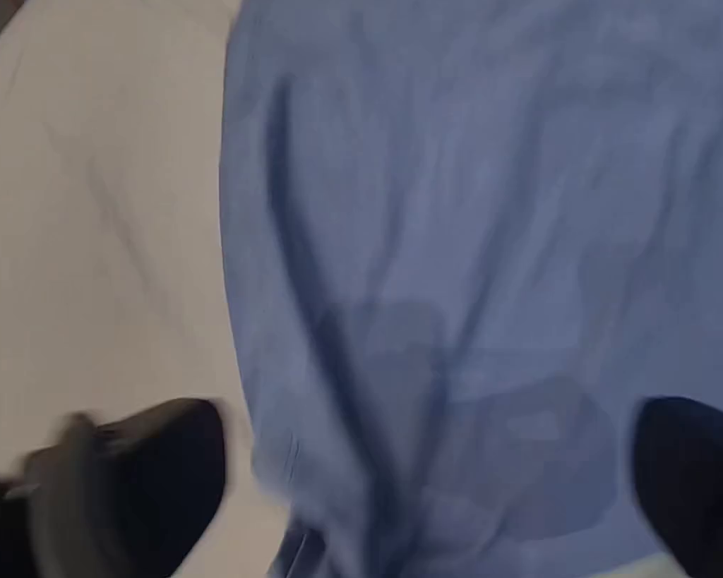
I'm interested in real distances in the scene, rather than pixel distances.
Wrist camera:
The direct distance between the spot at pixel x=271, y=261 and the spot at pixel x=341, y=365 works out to 6.4 centimeters.
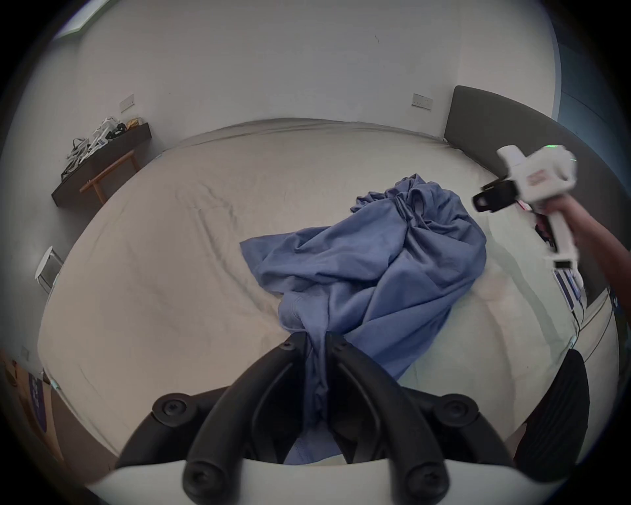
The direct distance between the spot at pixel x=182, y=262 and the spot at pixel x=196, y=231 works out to 7.4 centimeters.
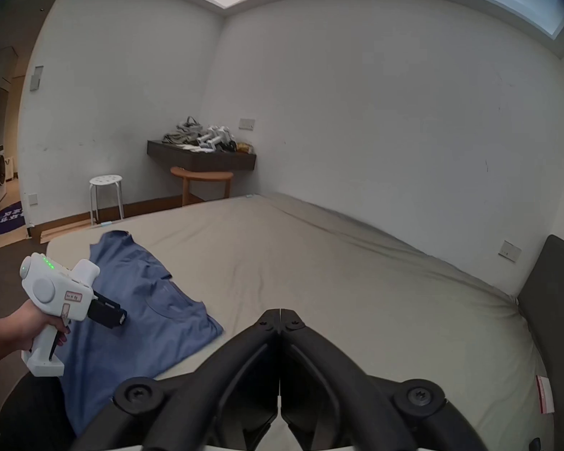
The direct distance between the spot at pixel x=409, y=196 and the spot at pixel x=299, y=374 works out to 128.9 centimeters.
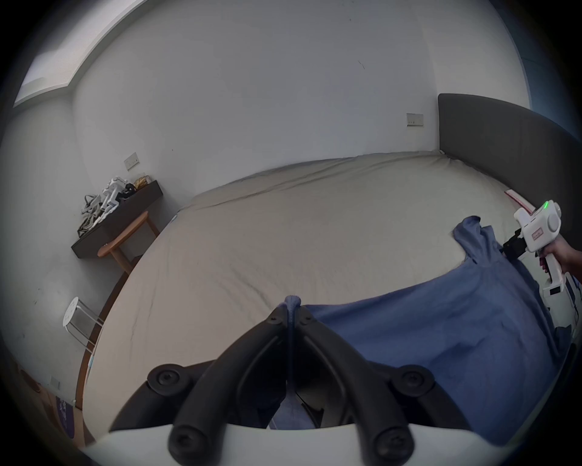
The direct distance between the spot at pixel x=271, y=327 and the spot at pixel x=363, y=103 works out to 127.3 centimeters.
